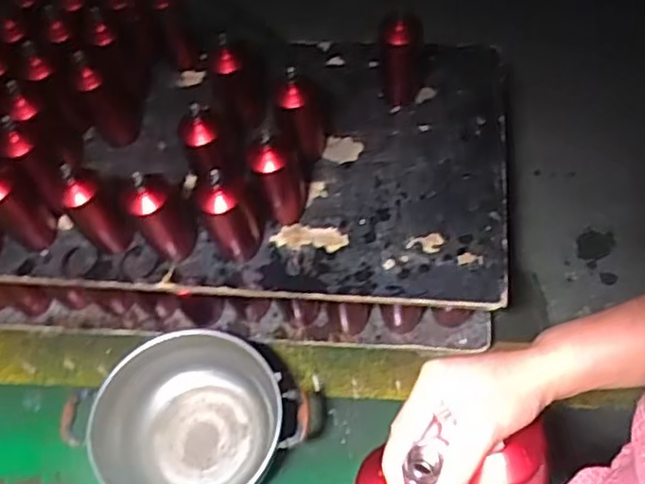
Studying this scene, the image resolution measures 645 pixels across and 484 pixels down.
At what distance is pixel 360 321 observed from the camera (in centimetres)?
137.4

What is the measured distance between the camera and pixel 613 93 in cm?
151.2

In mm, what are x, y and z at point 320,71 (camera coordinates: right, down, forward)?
(-5, -367, 1475)

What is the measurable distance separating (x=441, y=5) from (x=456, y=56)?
12.4 centimetres

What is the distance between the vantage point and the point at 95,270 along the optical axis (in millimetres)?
1270

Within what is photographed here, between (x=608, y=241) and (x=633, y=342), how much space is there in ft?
3.812

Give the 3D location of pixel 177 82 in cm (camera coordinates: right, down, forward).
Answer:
(-32.4, -35.6, 154.5)

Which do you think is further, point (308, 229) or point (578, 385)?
point (308, 229)

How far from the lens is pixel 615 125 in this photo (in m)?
1.534

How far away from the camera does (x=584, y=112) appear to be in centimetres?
152.8

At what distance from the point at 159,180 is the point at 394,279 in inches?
16.79

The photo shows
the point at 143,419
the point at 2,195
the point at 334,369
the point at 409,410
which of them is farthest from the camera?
the point at 334,369

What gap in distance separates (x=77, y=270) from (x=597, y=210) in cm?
112.9

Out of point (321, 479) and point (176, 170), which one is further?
point (176, 170)

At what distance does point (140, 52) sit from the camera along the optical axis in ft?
4.661

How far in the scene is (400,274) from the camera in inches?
46.39

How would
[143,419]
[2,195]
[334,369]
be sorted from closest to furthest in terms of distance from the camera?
[2,195] < [143,419] < [334,369]

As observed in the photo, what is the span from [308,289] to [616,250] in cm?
76.1

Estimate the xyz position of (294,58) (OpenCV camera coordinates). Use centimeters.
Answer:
(-6.2, -40.8, 152.5)

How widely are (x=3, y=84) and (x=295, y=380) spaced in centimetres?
82.2

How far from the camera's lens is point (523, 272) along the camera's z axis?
1.538 metres

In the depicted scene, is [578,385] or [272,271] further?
[272,271]

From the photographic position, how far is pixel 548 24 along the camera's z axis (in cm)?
142.0
